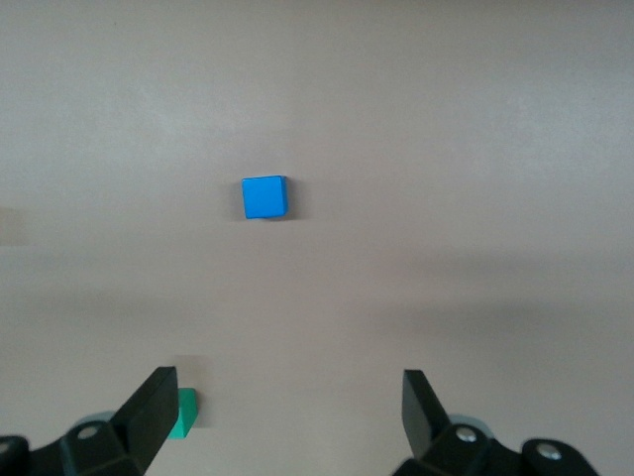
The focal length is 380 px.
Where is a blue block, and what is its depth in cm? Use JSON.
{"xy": [263, 192], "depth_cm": 47.3}
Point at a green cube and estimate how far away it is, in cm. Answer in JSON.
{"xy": [188, 409], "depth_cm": 55.2}
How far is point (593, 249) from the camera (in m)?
0.52
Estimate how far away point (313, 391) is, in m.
0.57
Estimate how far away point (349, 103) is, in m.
0.50
